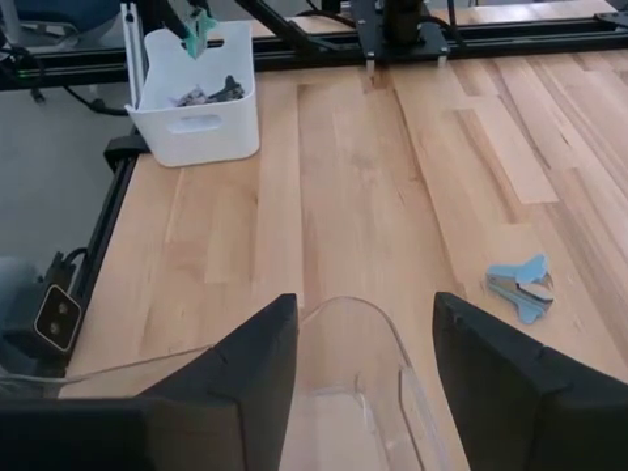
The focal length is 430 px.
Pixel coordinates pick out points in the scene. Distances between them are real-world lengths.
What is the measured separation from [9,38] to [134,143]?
321mm

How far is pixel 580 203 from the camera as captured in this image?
1.430 feet

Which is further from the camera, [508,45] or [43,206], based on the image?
[43,206]

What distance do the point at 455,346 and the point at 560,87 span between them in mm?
625

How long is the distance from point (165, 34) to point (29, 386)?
0.454 m

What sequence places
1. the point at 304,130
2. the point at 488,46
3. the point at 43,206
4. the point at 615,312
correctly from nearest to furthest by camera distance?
the point at 615,312, the point at 304,130, the point at 488,46, the point at 43,206

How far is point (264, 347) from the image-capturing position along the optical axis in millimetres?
74

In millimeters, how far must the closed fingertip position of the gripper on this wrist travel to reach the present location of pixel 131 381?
297

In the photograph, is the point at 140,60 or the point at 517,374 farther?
the point at 140,60

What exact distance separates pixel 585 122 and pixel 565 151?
0.073m

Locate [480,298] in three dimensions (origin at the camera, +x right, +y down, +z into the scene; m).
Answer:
(0.147, 0.056, 0.369)

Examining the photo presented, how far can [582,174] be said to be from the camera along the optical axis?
1.520 feet

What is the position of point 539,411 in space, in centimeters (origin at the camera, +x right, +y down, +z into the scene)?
(3.3, 2.6, 6.1)

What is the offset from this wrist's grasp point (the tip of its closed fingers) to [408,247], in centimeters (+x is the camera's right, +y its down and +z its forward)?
(7.8, -0.7, 30.2)

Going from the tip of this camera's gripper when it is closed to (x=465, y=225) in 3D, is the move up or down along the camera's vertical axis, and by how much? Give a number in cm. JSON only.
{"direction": "up", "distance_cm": 2.9}

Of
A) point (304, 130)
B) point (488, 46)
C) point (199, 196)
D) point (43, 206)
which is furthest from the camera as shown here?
point (43, 206)

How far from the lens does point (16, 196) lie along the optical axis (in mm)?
1744

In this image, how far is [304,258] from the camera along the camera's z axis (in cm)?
41.0

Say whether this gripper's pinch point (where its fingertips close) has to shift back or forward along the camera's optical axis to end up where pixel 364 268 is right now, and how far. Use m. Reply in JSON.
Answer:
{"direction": "forward", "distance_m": 0.289}

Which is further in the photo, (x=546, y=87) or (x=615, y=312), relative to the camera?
(x=546, y=87)

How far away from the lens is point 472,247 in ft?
1.331

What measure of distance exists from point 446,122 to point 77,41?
2114 millimetres

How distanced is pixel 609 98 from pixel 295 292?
0.506 metres

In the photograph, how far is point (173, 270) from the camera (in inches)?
16.16

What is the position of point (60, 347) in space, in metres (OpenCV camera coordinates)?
(-0.201, 0.089, 0.341)

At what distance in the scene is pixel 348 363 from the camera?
339 mm

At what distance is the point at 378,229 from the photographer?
16.85 inches
